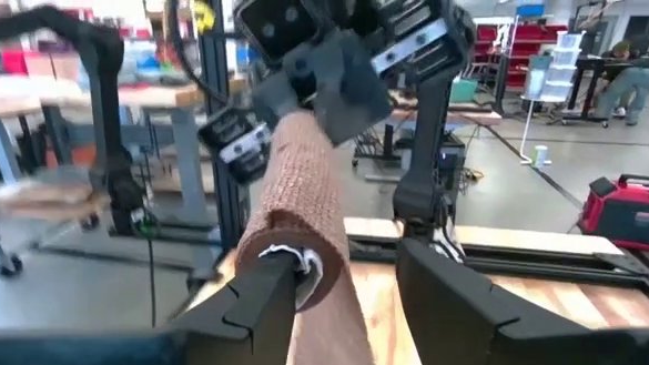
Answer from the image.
Does reaching the roll located at (296, 211) mean moving the hand left or right?
Left, I think.

Give the depth of the roll located at (296, 211) relative to the camera.
102 millimeters from the camera.

To aim the TCP right at the roll located at (296, 211), is that up or down in the image?
Up, in the image.

